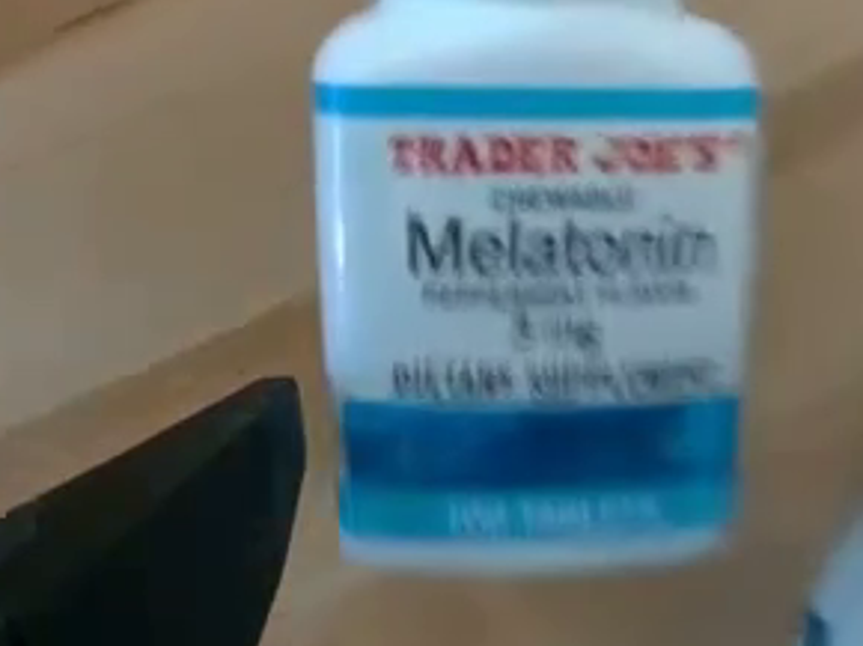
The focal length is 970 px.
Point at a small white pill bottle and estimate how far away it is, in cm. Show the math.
Position in the image: (537, 183)
Opposite edges: (316, 187), (754, 187)
Span in the image = 754 - 316 = 438 px
True span ≈ 4.9 cm
Depth = focal length · true span / span in the image = 970 · 4.9 / 438 = 10.9 cm
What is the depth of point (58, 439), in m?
0.158
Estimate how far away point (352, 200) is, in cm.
10.3
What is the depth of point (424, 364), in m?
0.106
